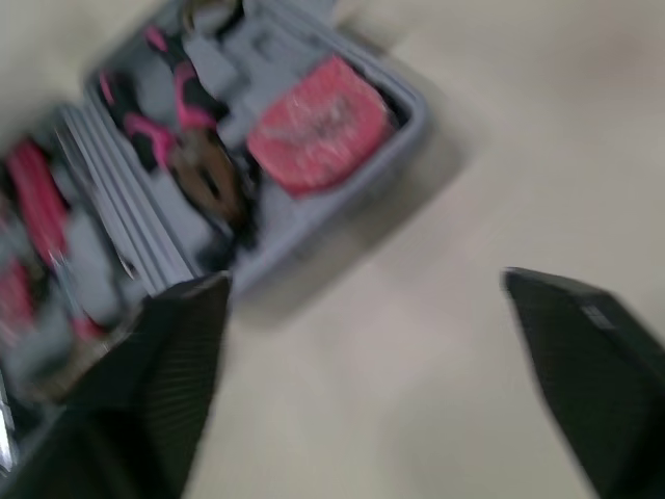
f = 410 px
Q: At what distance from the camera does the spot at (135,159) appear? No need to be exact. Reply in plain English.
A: The spot at (135,159) has a depth from the camera of 8 inches.
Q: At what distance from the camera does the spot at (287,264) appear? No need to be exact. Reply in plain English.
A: The spot at (287,264) has a depth from the camera of 6 inches.
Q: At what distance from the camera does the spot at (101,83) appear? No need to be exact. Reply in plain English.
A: The spot at (101,83) has a depth from the camera of 10 inches.
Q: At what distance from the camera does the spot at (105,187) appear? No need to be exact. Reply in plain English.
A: The spot at (105,187) has a depth from the camera of 9 inches.
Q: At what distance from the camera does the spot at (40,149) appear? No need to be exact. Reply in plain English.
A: The spot at (40,149) has a depth from the camera of 10 inches.
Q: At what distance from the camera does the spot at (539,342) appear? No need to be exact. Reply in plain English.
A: The spot at (539,342) has a depth from the camera of 3 inches.
